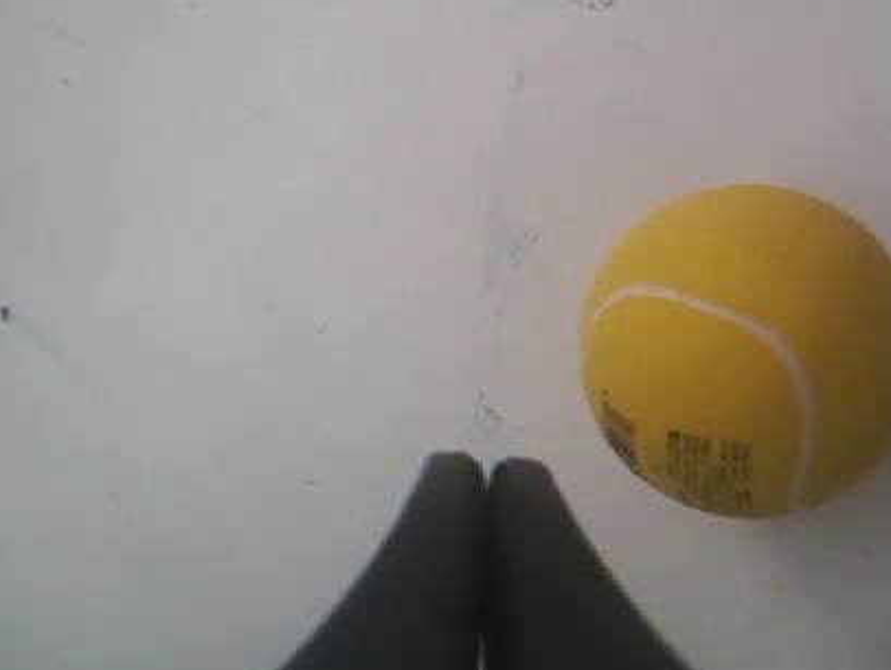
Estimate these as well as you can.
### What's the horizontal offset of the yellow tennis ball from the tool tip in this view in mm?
right: 43

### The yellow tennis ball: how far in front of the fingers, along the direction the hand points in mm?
52

